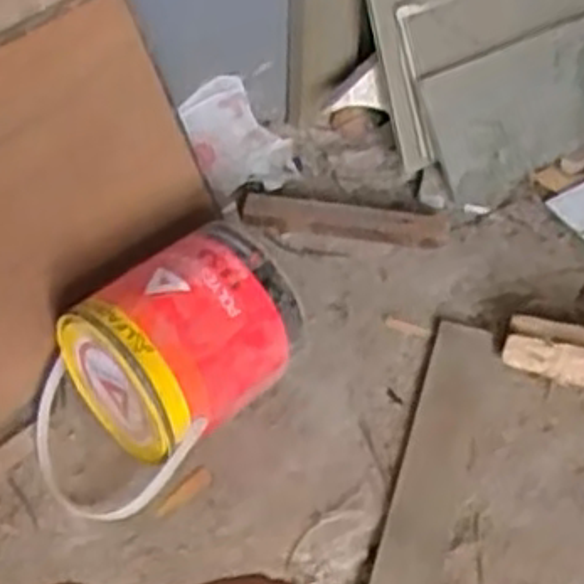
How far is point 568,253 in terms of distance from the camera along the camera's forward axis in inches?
43.02

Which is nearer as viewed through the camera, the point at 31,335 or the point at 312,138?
the point at 31,335

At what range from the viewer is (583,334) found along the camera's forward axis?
37.39 inches

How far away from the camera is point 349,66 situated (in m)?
1.144

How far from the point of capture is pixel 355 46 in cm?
112.7

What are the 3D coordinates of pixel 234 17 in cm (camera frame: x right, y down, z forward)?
(-8.6, -41.3, 149.7)

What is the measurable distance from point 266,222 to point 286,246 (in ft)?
0.116

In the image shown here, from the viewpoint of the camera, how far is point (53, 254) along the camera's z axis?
882mm

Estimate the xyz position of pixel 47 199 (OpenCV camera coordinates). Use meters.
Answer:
(-0.212, -0.080, 0.873)

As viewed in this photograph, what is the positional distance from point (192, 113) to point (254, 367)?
39.1 cm

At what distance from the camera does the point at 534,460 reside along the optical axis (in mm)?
907

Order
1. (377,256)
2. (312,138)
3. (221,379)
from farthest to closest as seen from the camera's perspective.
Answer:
(312,138), (377,256), (221,379)

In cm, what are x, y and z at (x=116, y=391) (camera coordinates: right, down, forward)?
(-14.6, 8.2, 85.1)

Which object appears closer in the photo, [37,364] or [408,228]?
[37,364]

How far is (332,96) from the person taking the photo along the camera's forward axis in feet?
3.741

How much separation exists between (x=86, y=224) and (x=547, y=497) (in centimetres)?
46.1

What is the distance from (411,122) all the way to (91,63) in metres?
0.392

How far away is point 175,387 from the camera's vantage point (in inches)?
31.19

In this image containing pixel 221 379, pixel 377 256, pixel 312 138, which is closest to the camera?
pixel 221 379

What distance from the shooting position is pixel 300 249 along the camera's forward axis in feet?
3.513

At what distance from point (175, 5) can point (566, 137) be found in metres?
0.602

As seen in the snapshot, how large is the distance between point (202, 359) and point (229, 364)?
23mm

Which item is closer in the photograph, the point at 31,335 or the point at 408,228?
the point at 31,335
